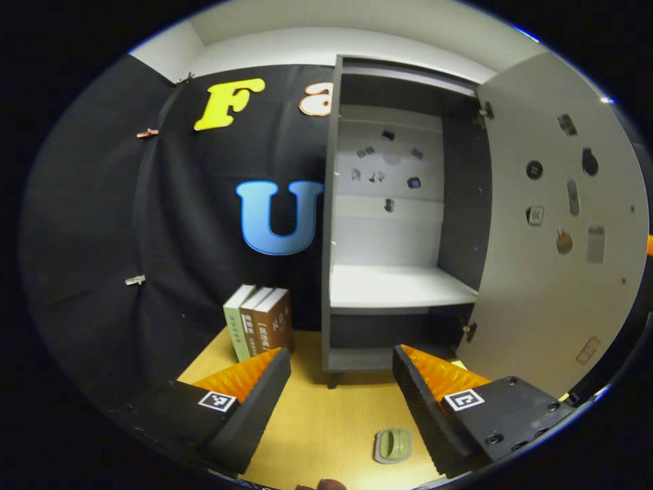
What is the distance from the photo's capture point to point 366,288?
495 mm

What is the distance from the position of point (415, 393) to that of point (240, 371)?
10.1 centimetres

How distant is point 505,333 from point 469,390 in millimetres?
363

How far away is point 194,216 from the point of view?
75.5cm

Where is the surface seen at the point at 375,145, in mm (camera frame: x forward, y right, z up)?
(639, 156, 373)

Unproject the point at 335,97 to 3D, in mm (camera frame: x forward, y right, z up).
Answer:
(337, 12, 331)

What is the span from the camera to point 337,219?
681mm

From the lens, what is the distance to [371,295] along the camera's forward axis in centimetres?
44.8

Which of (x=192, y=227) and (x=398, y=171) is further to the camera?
(x=192, y=227)

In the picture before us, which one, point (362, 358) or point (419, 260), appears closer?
point (362, 358)

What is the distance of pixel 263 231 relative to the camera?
2.642 feet

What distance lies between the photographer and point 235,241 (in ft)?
2.64

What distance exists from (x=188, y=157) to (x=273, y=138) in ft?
1.28

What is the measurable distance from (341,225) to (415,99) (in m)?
0.52

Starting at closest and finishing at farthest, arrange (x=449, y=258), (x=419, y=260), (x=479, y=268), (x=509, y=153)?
(x=509, y=153) < (x=479, y=268) < (x=449, y=258) < (x=419, y=260)

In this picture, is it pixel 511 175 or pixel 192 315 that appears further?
pixel 192 315

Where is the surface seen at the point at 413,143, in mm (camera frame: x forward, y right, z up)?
(631, 292, 397)

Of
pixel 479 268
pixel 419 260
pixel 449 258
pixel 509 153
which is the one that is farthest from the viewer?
pixel 419 260

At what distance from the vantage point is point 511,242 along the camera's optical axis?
30.4 centimetres

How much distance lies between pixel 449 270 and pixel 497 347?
344 millimetres

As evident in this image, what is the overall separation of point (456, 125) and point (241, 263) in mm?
960

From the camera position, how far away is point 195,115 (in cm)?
67.6

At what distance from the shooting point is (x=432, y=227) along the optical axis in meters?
0.68
